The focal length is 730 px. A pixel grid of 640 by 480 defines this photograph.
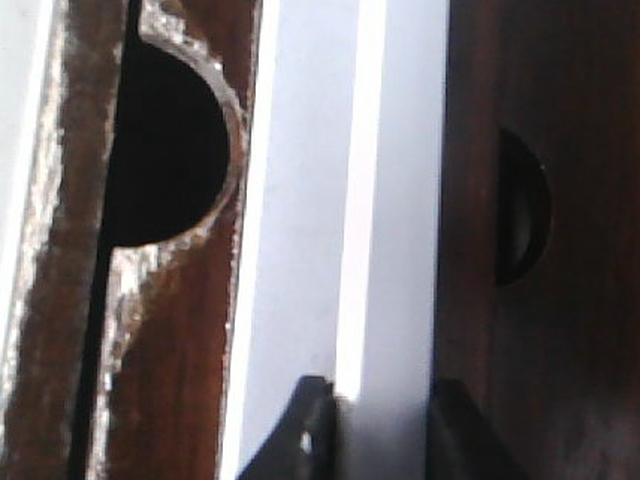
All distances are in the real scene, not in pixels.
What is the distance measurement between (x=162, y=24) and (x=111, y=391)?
0.225 feet

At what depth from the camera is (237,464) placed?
0.13 metres

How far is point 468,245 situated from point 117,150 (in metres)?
0.08

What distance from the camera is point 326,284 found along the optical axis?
135 mm

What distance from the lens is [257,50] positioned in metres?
0.15

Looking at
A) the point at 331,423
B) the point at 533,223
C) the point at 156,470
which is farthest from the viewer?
the point at 533,223

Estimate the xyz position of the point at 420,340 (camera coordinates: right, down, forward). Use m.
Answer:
(0.014, 0.014, 0.102)

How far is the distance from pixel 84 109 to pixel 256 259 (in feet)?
0.14

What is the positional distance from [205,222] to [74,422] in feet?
0.14

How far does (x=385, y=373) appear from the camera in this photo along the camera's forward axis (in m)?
0.10

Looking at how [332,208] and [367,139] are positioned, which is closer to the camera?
[367,139]

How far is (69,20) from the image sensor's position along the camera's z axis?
143 millimetres

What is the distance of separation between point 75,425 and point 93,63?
0.07 m

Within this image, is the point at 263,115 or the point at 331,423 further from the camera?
the point at 263,115

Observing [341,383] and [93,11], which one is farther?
[93,11]

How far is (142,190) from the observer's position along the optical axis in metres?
0.14

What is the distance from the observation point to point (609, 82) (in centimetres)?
18.6

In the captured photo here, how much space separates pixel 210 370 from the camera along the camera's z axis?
0.450 ft

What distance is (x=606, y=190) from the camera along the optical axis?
0.18m

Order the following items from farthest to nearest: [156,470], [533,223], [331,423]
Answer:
1. [533,223]
2. [156,470]
3. [331,423]

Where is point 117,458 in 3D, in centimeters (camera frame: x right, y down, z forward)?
(-3.5, 3.8, 13.3)

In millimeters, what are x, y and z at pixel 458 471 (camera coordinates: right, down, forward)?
(16, 27, 85)

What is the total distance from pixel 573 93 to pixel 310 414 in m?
0.12
